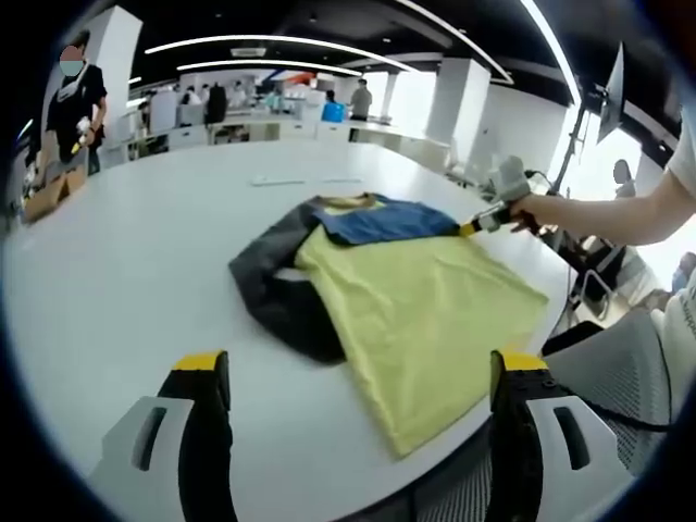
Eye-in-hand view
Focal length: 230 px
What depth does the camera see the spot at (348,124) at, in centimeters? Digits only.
236.9
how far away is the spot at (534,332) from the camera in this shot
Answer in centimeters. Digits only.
25.6
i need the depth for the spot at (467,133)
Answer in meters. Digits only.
3.479
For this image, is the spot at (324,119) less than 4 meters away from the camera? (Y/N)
Y
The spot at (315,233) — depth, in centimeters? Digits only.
32.1
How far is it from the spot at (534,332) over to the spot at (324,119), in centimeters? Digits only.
273.4
